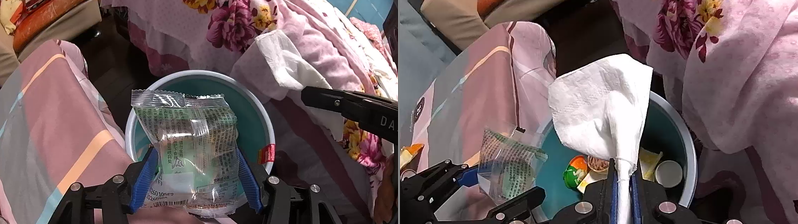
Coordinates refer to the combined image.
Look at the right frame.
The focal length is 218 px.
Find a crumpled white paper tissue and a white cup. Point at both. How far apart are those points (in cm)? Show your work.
Crumpled white paper tissue: pixel (602, 114), depth ≈ 13.2 cm
White cup: pixel (668, 173), depth ≈ 31.8 cm
Difference across the image ≈ 12.3 cm
Depth difference = 31.8 - 13.2 = 18.6 cm
Total distance = sqrt(difference across the image^2 + depth difference^2) = sqrt(12.3^2 + 18.6^2) = 22.3 cm
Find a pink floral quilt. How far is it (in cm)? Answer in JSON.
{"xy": [786, 60], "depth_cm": 13.1}
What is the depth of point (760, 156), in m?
0.19
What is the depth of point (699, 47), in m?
0.19
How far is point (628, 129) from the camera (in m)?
0.12
